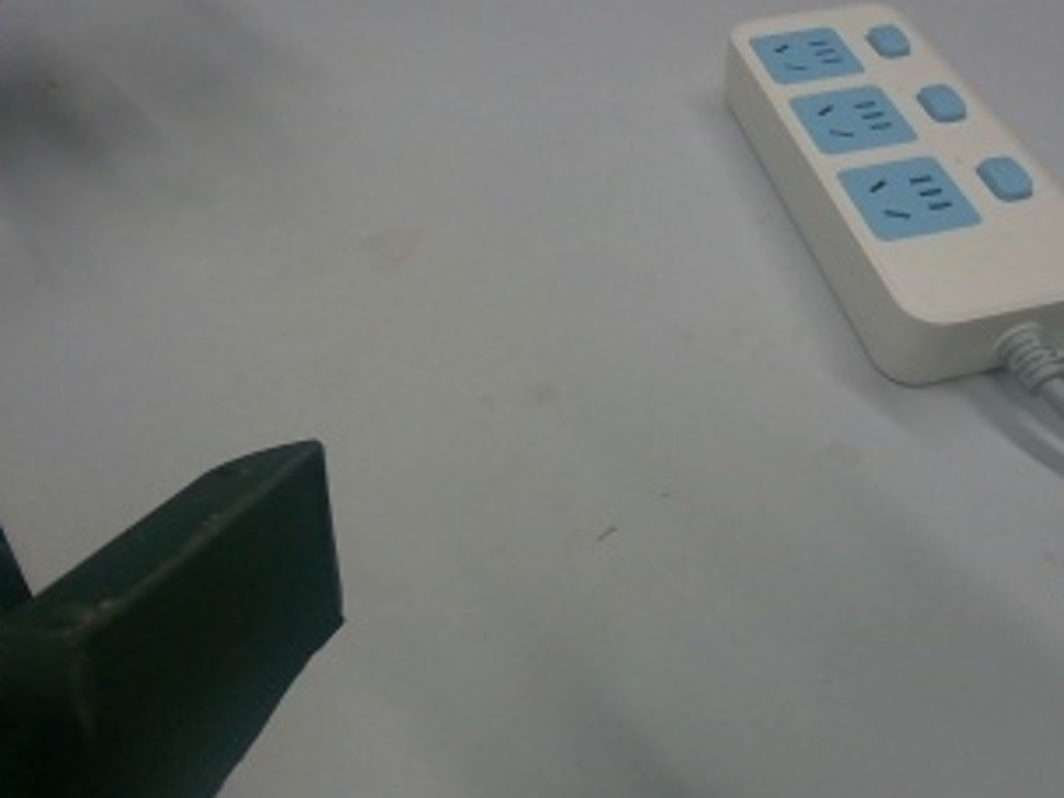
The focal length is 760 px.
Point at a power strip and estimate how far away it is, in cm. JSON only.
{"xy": [964, 253], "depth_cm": 21.6}
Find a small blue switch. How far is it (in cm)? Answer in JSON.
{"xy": [999, 169], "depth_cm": 23.3}
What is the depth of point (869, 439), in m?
0.21
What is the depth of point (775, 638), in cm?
18.0
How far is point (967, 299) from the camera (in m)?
0.21
